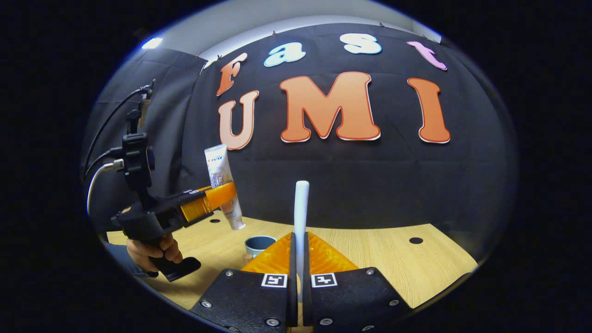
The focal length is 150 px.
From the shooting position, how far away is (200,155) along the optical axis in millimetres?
835

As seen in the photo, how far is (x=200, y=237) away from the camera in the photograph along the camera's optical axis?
0.45 meters

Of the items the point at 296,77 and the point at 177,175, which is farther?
the point at 177,175

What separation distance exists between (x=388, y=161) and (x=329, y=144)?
0.701 ft

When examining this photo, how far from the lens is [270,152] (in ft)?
2.04

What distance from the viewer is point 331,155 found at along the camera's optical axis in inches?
20.15

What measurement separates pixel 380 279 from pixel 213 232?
1.954ft

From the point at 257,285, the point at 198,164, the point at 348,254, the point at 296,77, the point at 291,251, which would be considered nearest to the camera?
the point at 257,285

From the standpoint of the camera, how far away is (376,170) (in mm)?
454

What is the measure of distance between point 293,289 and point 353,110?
545 millimetres

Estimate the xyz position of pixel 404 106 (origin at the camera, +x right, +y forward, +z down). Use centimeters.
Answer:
(37.3, 35.0, -28.4)

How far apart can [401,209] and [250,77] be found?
38.56 inches

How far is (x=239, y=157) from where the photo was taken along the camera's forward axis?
0.71 meters

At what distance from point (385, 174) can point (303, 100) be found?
1.406 ft

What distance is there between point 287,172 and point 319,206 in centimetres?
19.5

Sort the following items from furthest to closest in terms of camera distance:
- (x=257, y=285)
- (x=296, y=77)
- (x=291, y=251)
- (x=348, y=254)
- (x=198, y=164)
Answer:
1. (x=198, y=164)
2. (x=296, y=77)
3. (x=348, y=254)
4. (x=291, y=251)
5. (x=257, y=285)

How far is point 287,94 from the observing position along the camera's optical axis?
0.53m

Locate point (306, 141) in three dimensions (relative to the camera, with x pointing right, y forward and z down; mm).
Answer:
(47, 543, -166)

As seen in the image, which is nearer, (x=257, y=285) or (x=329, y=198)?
(x=257, y=285)

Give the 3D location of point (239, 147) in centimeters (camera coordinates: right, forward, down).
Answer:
(-26.6, 69.9, -18.8)

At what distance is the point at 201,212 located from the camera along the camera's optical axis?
0.18 m

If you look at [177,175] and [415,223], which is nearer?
[415,223]

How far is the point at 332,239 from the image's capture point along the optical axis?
47.8 centimetres
